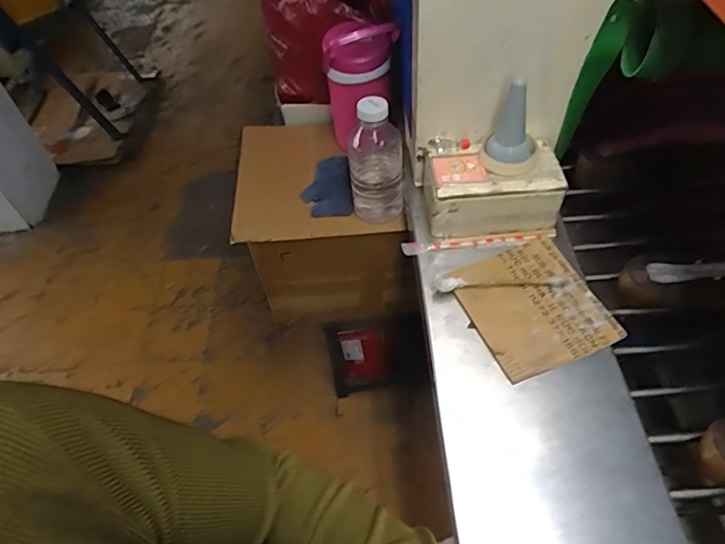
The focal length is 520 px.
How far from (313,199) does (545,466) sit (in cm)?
64.9

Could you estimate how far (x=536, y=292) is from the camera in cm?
74.9

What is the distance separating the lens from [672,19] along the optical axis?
0.635m

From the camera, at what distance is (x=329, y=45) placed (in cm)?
89.2

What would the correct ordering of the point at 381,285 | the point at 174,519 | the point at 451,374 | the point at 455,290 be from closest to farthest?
the point at 174,519 → the point at 451,374 → the point at 455,290 → the point at 381,285

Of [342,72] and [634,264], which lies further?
[342,72]

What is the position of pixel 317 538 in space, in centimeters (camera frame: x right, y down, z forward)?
(-2.9, 17.2, 33.6)

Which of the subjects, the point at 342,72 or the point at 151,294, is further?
the point at 151,294

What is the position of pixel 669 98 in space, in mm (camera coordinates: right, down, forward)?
(515, -291, 872)

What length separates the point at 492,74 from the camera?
2.464ft

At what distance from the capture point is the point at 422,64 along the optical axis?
74.4 centimetres

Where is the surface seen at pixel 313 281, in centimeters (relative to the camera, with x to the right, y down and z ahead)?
(-10.2, 2.0, 108.4)

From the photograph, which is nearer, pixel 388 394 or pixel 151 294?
pixel 388 394

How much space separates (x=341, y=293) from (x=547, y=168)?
20.06 inches

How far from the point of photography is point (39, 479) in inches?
6.77

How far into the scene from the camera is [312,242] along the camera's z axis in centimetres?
98.2

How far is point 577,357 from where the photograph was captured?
2.251 ft

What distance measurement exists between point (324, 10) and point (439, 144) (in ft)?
1.275

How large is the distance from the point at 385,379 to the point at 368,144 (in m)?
0.792

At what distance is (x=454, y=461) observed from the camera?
0.614 m

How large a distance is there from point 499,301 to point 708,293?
0.306 meters

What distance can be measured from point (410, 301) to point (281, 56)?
2.074ft

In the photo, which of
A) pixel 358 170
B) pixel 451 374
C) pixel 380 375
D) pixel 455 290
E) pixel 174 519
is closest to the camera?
pixel 174 519
